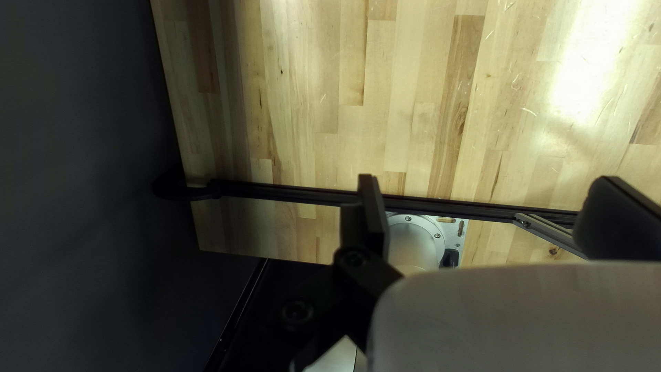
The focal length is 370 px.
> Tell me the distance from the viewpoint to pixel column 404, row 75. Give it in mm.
Approximately 489 millimeters.
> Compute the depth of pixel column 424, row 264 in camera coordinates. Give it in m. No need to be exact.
0.48 meters or so.
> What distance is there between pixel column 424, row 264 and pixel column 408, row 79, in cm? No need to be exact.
It's about 25 centimeters.
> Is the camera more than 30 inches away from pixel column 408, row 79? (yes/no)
no
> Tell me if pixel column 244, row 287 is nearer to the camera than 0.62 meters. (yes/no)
no
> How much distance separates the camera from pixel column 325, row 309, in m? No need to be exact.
Approximately 0.09 meters.
